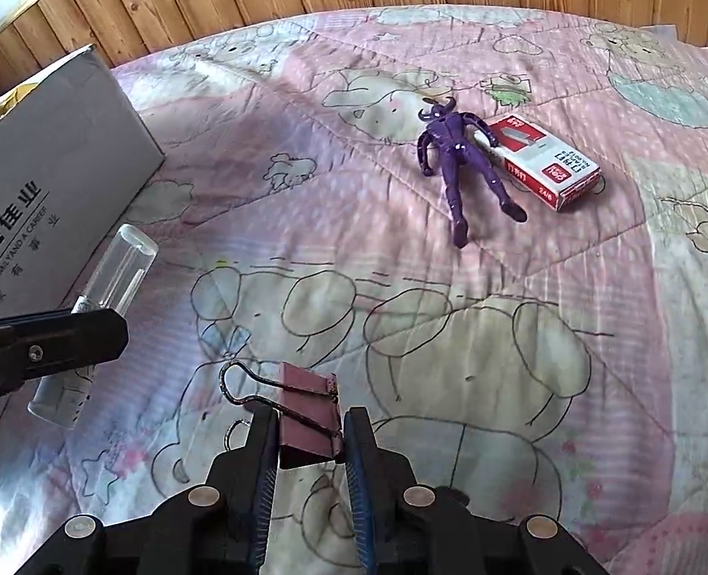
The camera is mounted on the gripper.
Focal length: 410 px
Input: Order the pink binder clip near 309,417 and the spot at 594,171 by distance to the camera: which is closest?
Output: pink binder clip near 309,417
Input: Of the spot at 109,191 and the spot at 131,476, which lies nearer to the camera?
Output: spot at 131,476
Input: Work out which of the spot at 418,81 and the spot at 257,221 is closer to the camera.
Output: spot at 257,221
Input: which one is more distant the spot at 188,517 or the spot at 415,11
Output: spot at 415,11
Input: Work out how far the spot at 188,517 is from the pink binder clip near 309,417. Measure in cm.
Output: 5.5
